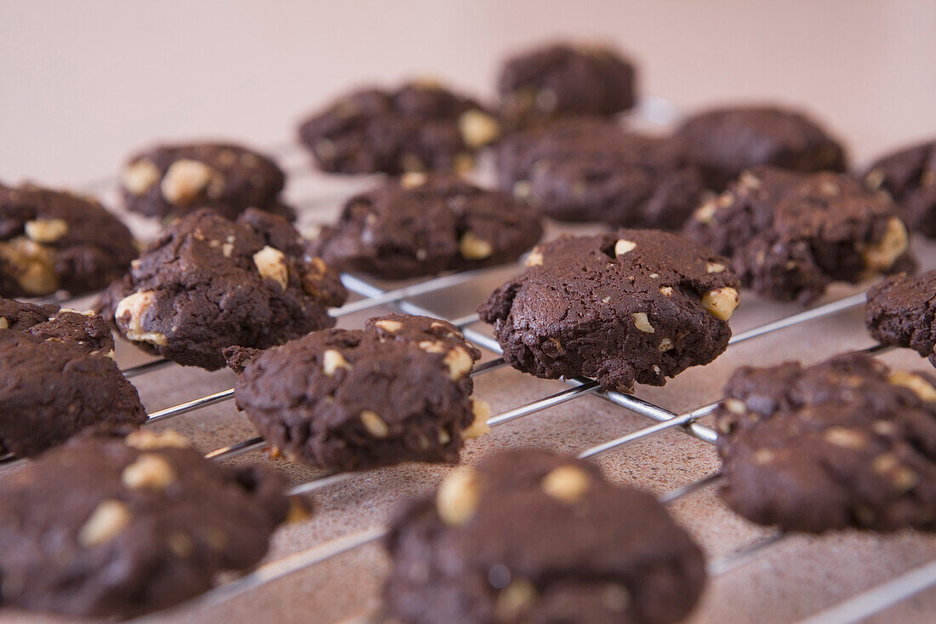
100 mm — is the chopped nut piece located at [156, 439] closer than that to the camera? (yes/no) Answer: No.
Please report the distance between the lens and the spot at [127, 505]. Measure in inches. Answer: 11.1 in.
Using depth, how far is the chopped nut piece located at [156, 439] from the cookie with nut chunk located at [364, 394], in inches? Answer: 1.6 in.
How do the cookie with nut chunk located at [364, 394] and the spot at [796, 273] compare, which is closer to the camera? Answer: The cookie with nut chunk located at [364, 394].
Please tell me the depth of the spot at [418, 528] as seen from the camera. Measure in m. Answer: 0.285 m.
